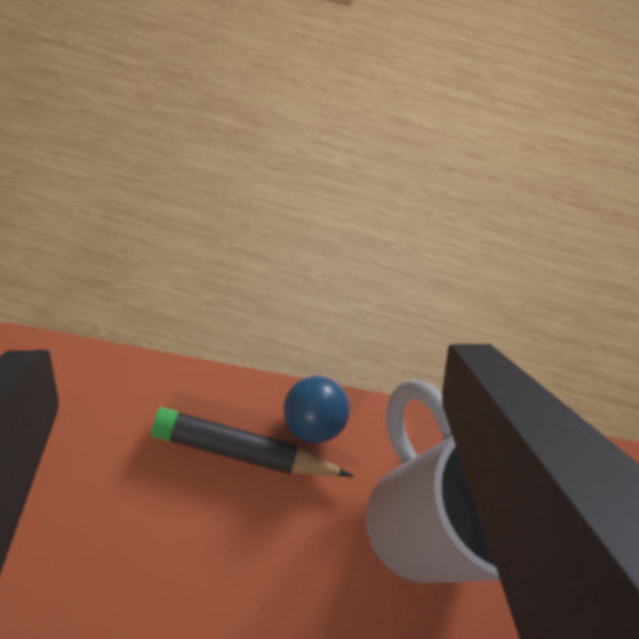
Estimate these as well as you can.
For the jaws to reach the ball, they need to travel 3 centimetres right, 15 centimetres down and 20 centimetres forward.
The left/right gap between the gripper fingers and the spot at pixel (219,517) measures 2 centimetres left.
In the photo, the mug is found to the right of the gripper.
